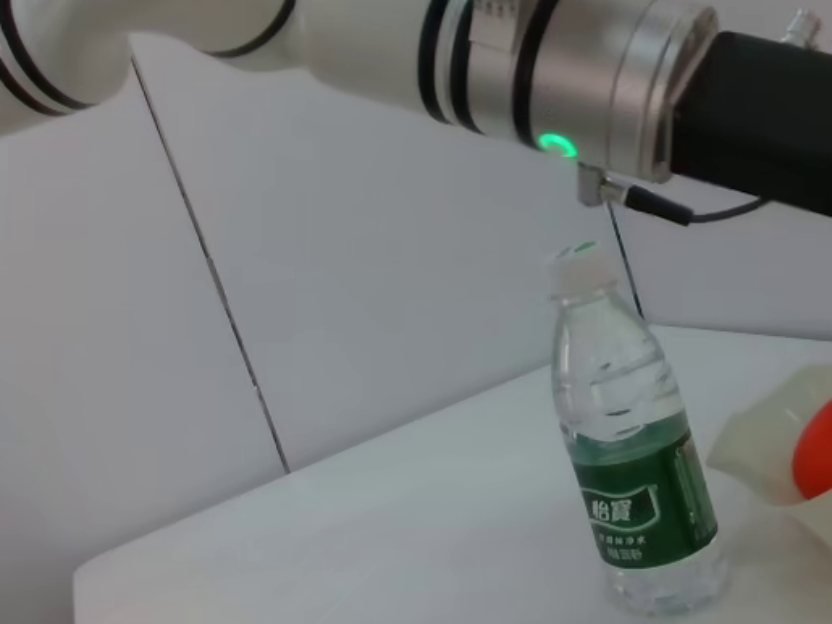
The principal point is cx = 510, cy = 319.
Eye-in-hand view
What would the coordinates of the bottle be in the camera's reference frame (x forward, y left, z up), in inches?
[17.5, -2.2, -2.2]
